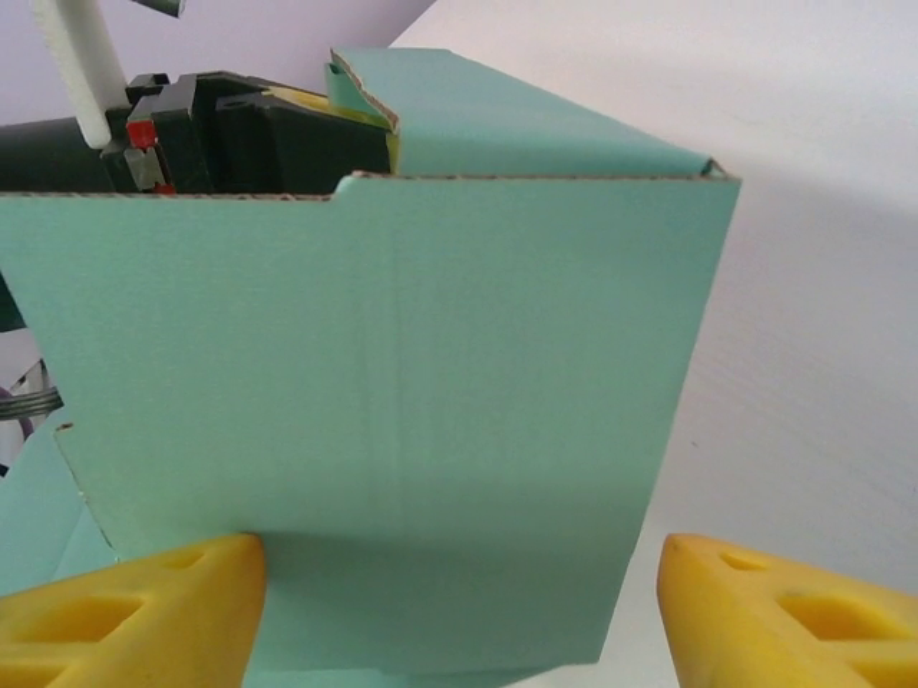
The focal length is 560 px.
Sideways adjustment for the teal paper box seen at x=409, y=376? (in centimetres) 0.8 to the left
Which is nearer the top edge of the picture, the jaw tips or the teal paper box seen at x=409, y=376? the teal paper box seen at x=409, y=376
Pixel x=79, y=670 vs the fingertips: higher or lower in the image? lower
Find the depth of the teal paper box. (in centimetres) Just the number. 7.7
